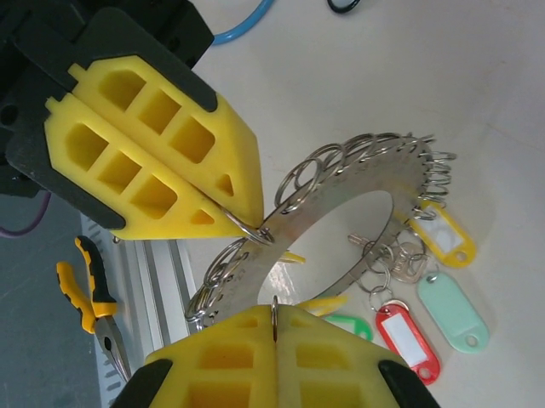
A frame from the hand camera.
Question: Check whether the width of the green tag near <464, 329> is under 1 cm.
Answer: no

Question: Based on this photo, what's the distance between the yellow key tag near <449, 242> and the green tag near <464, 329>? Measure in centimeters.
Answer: approximately 5.1 cm

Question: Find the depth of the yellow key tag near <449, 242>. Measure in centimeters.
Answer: approximately 20.8 cm

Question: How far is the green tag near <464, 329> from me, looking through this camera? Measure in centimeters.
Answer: approximately 19.3 cm

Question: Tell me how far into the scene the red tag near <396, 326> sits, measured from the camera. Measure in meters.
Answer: approximately 0.207 m

